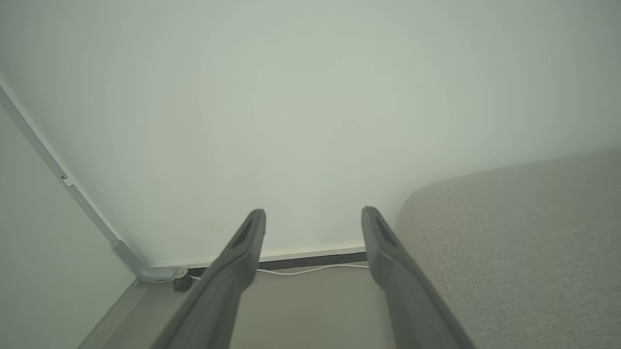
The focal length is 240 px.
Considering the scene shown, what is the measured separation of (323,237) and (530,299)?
56.5 cm

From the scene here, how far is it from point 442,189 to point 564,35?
0.377 m

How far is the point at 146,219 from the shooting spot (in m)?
0.796

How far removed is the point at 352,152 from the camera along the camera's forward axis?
593 millimetres

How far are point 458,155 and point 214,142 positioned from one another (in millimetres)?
615

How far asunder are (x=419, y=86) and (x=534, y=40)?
21.9cm

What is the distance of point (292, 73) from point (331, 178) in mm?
278

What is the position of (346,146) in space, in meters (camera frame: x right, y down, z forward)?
(0.094, -0.074, 0.587)

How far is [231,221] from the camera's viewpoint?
761mm

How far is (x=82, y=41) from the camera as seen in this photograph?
52.2 cm

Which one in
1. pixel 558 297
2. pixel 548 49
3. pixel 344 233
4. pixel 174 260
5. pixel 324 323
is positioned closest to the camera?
pixel 558 297

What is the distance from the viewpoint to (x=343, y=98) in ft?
1.733

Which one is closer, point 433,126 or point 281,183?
point 433,126

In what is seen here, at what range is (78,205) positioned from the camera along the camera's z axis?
72.8cm

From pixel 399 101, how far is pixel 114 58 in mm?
664

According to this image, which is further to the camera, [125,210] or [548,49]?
[125,210]

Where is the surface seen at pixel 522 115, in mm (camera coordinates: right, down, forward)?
(470, -133, 499)

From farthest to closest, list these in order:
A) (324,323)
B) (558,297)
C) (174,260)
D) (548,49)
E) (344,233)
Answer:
(174,260) → (344,233) → (324,323) → (548,49) → (558,297)

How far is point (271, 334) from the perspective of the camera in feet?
2.054

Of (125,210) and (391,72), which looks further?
(125,210)

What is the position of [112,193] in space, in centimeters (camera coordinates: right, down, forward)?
(-63.0, 5.6, 75.2)

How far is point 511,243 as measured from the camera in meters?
0.277

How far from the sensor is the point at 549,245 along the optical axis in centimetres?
25.5
